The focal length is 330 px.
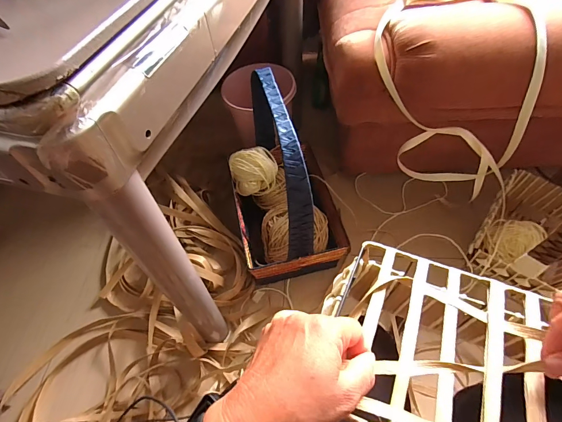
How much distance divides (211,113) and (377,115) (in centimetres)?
67.1

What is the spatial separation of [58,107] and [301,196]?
44.5cm

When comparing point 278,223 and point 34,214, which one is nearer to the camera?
point 278,223

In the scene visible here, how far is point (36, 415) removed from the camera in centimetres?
80.2

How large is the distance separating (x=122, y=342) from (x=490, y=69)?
109.8 centimetres

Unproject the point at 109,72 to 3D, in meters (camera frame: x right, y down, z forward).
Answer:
(-0.161, -0.129, 0.313)

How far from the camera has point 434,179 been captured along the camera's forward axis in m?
0.945

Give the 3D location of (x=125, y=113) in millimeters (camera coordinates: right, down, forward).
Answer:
(-154, -96, 331)

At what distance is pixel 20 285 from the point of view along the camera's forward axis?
3.573 ft

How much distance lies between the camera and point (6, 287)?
3.537 ft

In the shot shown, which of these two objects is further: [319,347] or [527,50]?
[527,50]

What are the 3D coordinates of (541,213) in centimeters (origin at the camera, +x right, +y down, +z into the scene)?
(80.2, 0.8, 103.0)

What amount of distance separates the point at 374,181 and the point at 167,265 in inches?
34.05

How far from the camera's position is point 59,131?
0.925 ft

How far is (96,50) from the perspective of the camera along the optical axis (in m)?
0.291

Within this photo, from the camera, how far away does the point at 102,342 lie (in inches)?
35.35

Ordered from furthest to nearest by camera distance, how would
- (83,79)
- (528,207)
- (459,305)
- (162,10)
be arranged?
(528,207) → (162,10) → (459,305) → (83,79)

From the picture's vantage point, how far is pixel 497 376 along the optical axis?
279 millimetres

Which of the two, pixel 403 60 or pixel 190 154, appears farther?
pixel 190 154

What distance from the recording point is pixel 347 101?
0.872m

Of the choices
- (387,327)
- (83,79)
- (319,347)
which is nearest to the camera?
(319,347)

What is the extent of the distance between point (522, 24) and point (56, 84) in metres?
0.844

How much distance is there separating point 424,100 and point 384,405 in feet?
2.257
